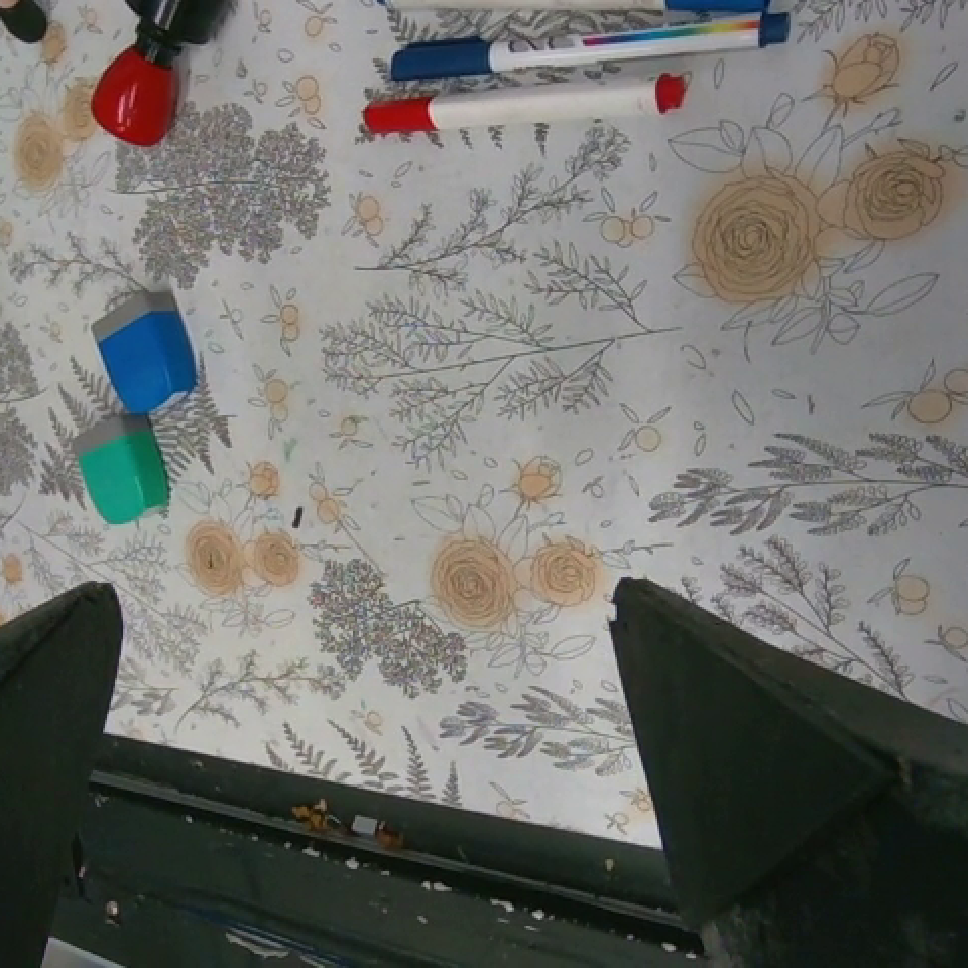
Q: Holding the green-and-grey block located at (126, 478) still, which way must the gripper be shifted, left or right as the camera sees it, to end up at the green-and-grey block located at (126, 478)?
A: left
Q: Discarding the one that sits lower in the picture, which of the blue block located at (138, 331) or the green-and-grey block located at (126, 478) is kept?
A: the blue block
